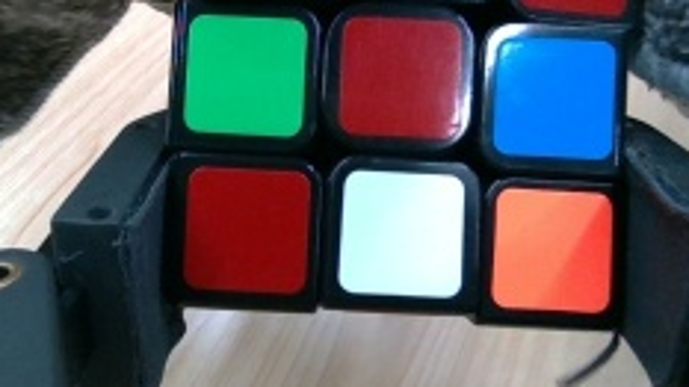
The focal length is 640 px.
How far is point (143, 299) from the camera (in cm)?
7.7
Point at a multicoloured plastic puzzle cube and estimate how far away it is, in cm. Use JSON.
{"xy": [406, 25], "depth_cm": 8.6}
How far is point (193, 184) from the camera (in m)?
0.086
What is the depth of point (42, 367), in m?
0.057
